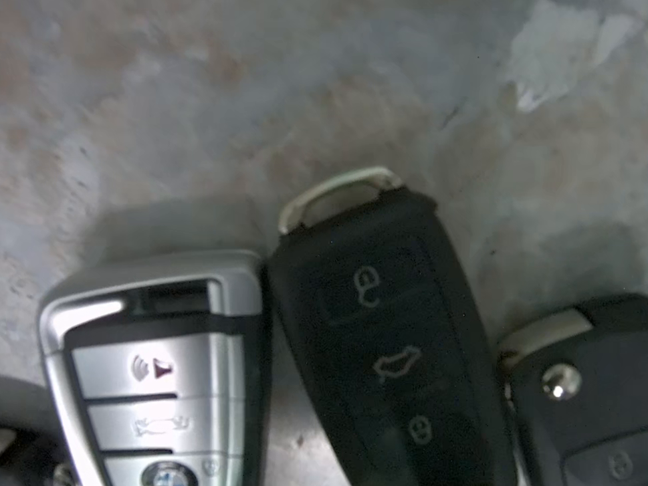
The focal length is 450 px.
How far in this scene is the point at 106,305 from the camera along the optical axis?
0.082 metres

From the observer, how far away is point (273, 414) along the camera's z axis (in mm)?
98

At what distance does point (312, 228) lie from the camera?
0.080 metres

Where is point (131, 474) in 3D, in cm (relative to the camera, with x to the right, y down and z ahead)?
(-3.9, 4.4, 9.0)

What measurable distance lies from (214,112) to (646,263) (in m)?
0.087

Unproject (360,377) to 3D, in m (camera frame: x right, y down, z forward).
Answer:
(0.007, 0.023, 0.078)

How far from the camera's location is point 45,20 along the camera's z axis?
80 mm

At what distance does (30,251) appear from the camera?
0.090 metres

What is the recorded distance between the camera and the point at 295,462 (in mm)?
100

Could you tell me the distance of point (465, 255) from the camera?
0.287 ft

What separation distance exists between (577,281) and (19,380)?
0.117 m

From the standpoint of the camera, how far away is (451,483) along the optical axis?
0.265 ft

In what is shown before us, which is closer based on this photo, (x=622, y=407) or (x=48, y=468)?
(x=622, y=407)

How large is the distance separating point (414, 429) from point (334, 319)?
0.025 meters

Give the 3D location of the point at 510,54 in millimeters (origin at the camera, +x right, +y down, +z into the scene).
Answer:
(33, -30, 79)

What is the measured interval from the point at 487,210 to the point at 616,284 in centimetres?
3.1

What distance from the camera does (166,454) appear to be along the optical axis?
88 mm

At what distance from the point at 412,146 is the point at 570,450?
6.1 centimetres

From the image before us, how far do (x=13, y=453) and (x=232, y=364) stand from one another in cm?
5.2
